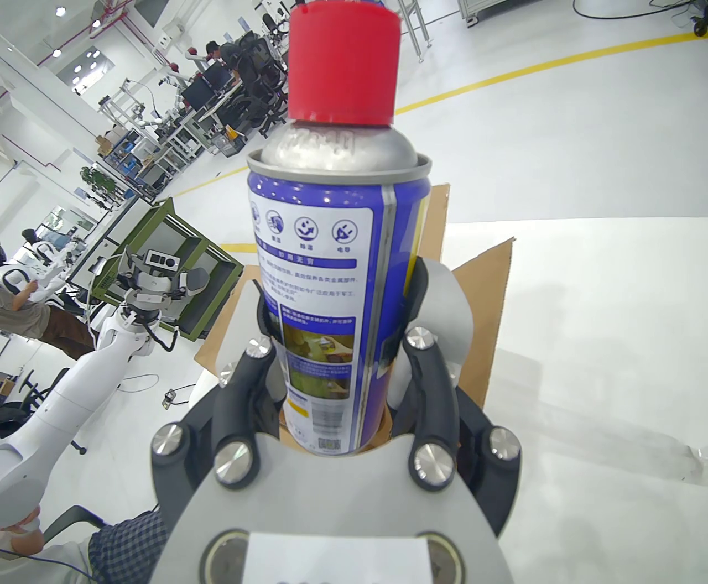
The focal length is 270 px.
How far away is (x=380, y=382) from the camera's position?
11.6 centimetres

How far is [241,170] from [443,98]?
2821mm

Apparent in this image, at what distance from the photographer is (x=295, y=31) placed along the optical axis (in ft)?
0.217

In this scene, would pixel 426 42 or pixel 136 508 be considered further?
pixel 426 42

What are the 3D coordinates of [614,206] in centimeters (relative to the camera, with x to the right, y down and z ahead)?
(110.9, -30.7, 96.4)

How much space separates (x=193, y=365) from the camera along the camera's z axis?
1849 mm

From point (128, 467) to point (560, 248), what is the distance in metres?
2.472

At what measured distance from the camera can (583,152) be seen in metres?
1.162

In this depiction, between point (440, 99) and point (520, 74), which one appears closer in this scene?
point (520, 74)

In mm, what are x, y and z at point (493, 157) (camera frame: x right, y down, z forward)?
(877, -725, 1466)

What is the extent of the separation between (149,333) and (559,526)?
0.692m

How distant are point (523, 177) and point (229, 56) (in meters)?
4.136

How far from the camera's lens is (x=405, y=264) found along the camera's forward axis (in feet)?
0.293

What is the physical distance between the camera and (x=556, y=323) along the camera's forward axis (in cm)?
35.8

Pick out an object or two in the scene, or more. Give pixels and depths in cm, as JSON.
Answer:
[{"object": "spray can", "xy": [337, 249], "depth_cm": 7.5}]

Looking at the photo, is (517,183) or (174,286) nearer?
(174,286)

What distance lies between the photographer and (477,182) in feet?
4.695

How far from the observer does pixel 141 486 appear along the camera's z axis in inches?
57.65
